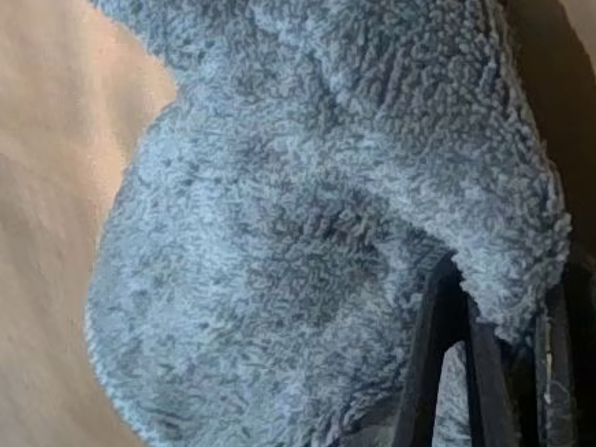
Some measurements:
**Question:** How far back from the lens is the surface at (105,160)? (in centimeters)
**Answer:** 24.6

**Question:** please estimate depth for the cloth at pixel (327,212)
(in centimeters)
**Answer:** 13.4

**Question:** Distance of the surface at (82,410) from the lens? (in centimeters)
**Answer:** 37.4

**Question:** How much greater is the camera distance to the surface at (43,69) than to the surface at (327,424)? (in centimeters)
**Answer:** 9.8

